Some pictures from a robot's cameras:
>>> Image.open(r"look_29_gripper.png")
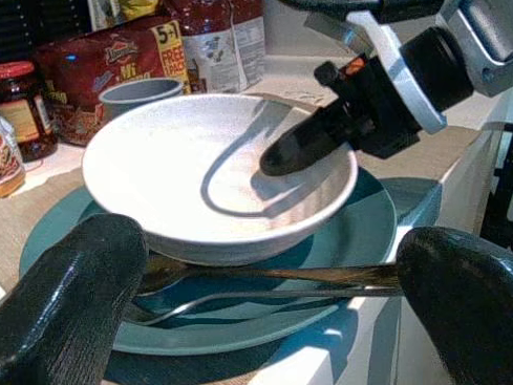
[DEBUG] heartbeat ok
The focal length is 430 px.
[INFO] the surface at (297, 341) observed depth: 22.4 cm
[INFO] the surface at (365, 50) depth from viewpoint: 24.9 cm
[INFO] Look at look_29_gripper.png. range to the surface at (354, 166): 25.1 cm
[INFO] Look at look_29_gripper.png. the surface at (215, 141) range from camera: 32.0 cm
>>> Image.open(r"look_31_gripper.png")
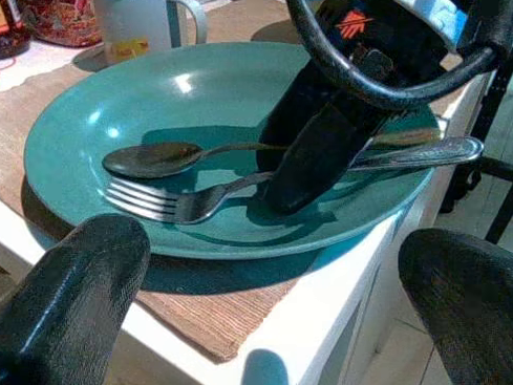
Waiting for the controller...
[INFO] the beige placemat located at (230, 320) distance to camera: 18.2 cm
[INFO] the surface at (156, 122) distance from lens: 29.5 cm
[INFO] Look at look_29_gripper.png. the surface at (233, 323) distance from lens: 21.4 cm
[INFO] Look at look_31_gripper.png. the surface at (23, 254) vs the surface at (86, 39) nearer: the surface at (23, 254)
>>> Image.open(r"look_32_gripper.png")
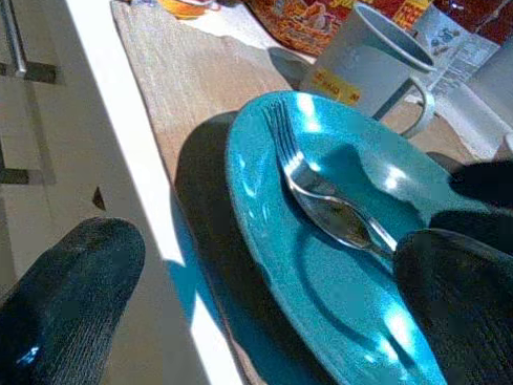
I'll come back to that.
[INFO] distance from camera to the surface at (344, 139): 29.6 cm
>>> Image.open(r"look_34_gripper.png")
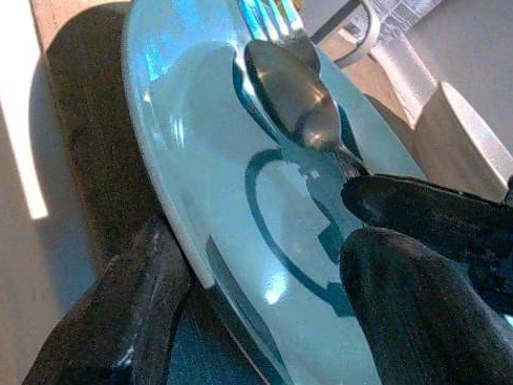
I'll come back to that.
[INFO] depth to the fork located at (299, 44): 21.3 cm
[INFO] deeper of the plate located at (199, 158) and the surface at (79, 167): the plate located at (199, 158)
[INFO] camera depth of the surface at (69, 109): 14.4 cm
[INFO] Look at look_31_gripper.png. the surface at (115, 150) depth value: 26.3 cm
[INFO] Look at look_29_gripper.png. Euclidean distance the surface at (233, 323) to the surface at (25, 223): 24.0 cm
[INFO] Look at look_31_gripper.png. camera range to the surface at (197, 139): 28.1 cm
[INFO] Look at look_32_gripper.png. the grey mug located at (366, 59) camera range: 32.0 cm
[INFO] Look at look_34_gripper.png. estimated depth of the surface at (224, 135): 17.5 cm
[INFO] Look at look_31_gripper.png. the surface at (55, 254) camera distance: 7.3 cm
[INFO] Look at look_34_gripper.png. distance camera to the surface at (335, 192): 21.0 cm
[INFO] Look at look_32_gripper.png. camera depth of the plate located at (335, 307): 20.6 cm
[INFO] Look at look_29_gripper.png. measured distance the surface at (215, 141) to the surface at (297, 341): 16.0 cm
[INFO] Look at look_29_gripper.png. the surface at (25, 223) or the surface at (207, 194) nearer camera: the surface at (207, 194)
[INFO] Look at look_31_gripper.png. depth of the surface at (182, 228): 21.6 cm
